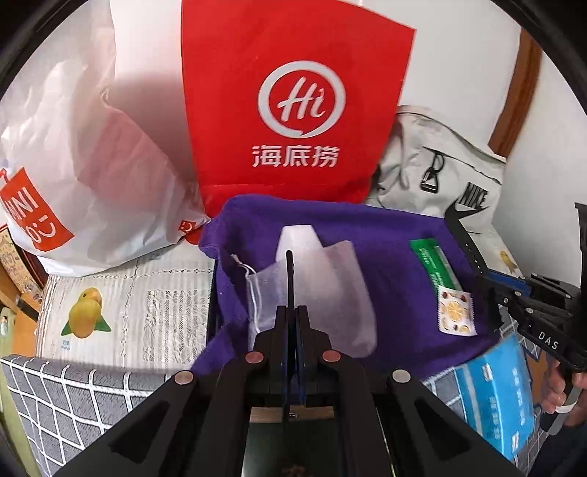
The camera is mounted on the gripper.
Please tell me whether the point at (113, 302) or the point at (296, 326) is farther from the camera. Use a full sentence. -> Between the point at (113, 302) and the point at (296, 326), the greater distance from the camera belongs to the point at (113, 302).
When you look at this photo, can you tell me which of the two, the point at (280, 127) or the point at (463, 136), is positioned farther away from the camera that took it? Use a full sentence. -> Between the point at (463, 136) and the point at (280, 127), the one that lies farther from the camera is the point at (463, 136).
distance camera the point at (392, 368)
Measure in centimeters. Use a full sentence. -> The depth of the point at (392, 368) is 18.8 centimetres.
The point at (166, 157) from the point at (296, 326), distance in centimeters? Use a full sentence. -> The straight-line distance between the point at (166, 157) and the point at (296, 326) is 23.0 centimetres.
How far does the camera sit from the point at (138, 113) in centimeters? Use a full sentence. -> The range from the camera to the point at (138, 113) is 22.7 centimetres.
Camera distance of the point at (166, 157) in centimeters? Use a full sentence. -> The camera sees the point at (166, 157) at a depth of 21.1 centimetres.
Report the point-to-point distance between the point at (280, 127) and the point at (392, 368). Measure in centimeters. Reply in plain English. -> Straight-line distance, the point at (280, 127) to the point at (392, 368): 26.7 centimetres.
